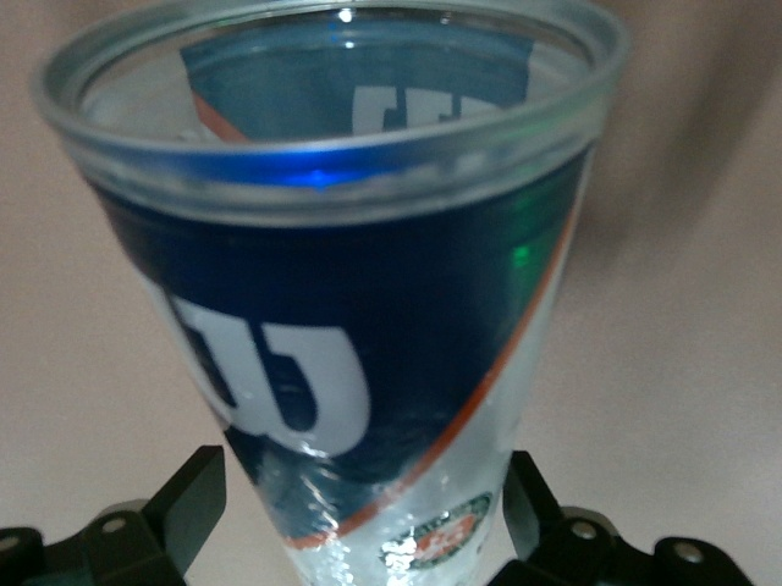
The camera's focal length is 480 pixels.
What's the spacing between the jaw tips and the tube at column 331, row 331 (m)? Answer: 0.086
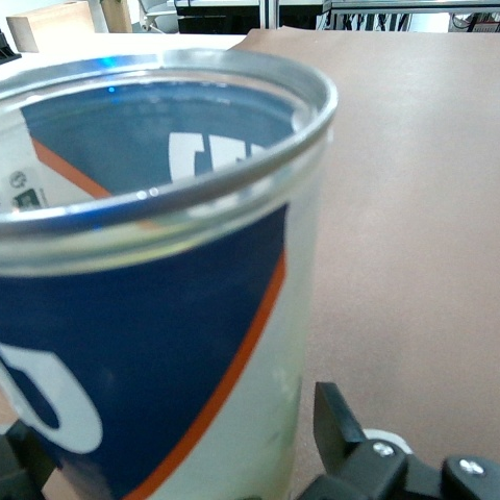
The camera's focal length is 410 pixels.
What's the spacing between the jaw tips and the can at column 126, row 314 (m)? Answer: 0.094
